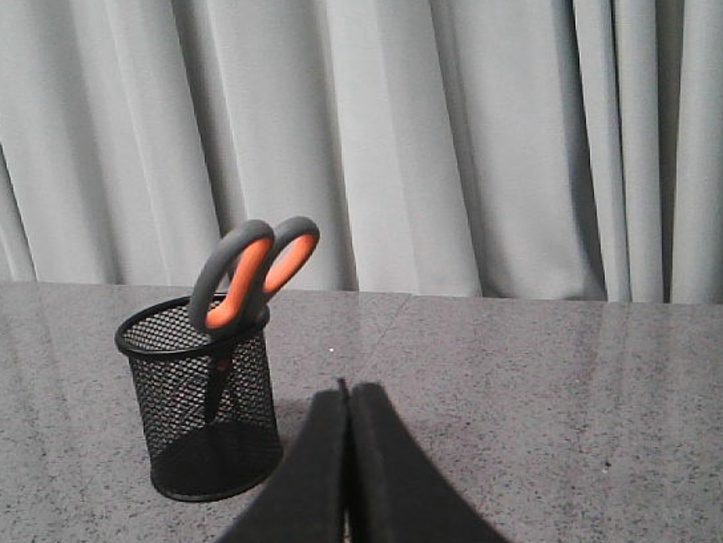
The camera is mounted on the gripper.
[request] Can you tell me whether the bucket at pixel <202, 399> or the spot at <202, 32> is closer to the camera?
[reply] bucket at pixel <202, 399>
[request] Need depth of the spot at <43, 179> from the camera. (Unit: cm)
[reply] 77.4
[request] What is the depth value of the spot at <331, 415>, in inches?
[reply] 3.9
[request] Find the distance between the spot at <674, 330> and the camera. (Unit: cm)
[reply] 53.1
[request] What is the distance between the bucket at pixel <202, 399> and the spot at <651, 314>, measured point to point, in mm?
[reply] 393
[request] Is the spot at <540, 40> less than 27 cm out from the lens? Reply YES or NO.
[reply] NO
